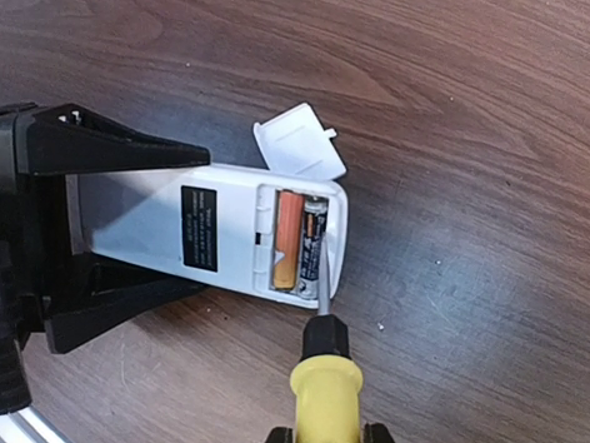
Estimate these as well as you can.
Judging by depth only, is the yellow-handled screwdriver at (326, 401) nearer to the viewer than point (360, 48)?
Yes
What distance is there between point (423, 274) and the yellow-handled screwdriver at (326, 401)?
12.4cm
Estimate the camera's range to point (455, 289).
19.6cm
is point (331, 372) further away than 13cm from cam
No
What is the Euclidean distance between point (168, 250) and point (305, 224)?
6.4cm
